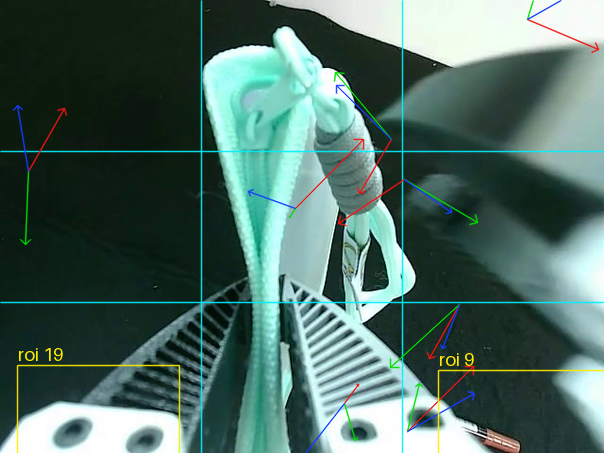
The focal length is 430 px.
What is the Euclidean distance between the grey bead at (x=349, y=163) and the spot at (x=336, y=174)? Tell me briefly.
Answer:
The distance is about 0.5 cm.
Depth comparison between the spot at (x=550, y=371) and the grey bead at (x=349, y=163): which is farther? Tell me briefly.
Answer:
I'd go with the spot at (x=550, y=371).
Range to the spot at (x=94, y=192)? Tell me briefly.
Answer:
It's 29.8 cm away.
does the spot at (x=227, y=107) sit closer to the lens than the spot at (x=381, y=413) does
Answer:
Nope.
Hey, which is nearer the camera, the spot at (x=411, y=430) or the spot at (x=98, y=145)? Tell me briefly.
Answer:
The closer one is the spot at (x=411, y=430).
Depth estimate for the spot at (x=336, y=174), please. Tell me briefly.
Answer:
12.4 cm from the camera.
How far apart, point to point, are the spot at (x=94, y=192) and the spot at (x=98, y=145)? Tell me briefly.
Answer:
Around 3.7 cm.
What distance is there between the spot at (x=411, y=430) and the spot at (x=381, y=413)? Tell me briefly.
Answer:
Approximately 0.5 cm.
